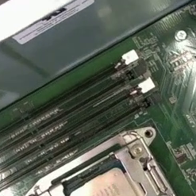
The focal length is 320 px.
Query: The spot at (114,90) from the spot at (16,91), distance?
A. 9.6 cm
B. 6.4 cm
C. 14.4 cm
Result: B
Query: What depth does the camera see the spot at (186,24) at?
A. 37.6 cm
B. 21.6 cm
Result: B
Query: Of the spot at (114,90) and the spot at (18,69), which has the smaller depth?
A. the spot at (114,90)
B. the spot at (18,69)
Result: B
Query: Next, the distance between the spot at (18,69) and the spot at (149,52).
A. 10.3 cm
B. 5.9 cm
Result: A
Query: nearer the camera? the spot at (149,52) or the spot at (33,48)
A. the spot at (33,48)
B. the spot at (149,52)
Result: A
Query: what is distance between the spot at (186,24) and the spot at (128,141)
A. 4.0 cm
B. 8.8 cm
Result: B
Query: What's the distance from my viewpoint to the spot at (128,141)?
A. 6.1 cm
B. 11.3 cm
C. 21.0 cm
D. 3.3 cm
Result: C
